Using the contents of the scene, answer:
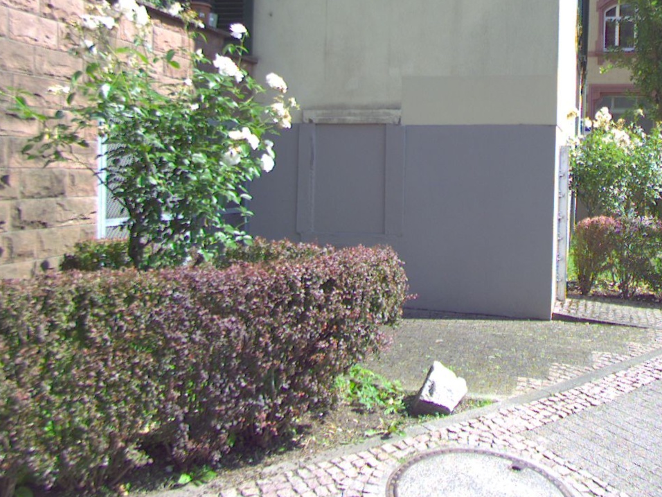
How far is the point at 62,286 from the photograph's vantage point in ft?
15.6

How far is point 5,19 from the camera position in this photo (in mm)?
4182

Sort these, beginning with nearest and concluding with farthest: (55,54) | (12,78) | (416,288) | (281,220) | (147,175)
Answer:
(147,175) → (12,78) → (55,54) → (416,288) → (281,220)

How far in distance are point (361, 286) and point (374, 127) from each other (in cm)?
148

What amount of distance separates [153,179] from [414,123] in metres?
3.47

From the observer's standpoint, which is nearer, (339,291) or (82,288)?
(82,288)

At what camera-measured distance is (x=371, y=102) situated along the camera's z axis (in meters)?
6.51

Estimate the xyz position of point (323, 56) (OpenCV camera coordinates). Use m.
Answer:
(-0.06, -1.79, 6.64)

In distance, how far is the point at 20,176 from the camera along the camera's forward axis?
14.3 ft

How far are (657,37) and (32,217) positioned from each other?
1029 cm

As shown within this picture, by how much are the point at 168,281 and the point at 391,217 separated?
258 centimetres

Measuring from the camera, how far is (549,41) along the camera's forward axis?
19.2ft

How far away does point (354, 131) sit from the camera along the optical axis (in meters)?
6.57

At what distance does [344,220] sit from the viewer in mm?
6714

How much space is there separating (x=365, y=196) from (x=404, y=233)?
1.67ft

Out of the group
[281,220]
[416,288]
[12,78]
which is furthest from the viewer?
[281,220]

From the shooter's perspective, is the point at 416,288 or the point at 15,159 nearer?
the point at 15,159

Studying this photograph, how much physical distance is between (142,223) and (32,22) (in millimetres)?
1660

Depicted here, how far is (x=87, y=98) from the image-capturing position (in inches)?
177

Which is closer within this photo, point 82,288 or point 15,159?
point 15,159

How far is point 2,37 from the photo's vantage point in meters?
4.14

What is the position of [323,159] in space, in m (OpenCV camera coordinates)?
(-0.06, -0.84, 6.73)

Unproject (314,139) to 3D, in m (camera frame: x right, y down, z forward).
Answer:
(-0.14, -1.02, 6.73)
